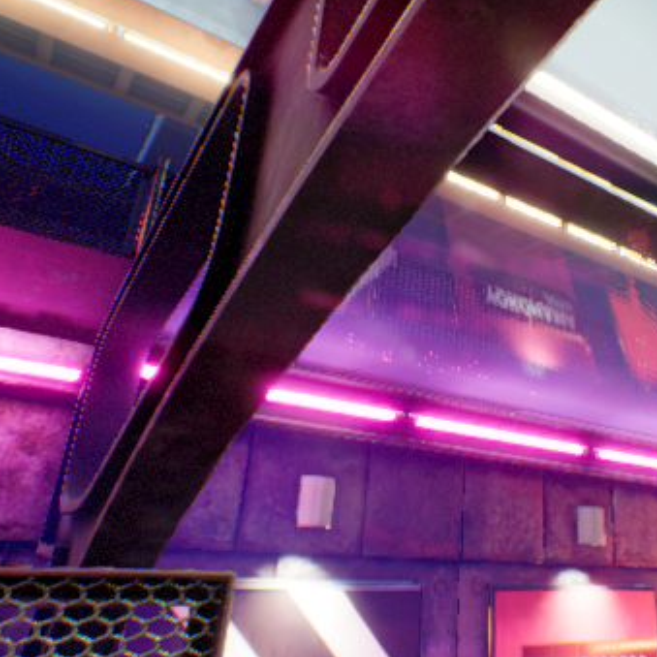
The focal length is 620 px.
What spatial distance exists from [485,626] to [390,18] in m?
6.54

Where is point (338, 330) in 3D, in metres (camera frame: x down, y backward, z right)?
(0.00, -6.53, 0.15)

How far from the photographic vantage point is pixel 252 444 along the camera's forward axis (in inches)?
230

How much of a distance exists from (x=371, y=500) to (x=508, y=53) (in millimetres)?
5498

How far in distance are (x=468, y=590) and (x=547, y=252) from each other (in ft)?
61.8

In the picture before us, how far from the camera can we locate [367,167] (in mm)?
1411

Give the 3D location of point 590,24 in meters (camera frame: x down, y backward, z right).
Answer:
(-5.55, -10.30, 4.75)

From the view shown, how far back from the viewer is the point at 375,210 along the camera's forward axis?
152 centimetres

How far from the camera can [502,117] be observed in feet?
8.02

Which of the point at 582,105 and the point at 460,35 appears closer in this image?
the point at 460,35

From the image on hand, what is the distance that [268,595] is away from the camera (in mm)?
5480

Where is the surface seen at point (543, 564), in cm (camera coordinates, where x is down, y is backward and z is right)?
(270, -698, 250)

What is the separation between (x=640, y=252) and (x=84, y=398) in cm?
378

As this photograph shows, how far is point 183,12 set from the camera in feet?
39.6

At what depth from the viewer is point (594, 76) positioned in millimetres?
11490

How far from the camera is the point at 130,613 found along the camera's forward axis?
145 centimetres

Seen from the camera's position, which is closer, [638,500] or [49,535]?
[49,535]

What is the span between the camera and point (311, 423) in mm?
4956

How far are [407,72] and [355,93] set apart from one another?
14 centimetres

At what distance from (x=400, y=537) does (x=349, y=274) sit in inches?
200

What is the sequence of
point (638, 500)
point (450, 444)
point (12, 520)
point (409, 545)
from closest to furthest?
point (12, 520) → point (450, 444) → point (409, 545) → point (638, 500)

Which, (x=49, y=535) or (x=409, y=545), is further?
(x=409, y=545)

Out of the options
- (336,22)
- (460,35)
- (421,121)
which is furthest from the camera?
(336,22)
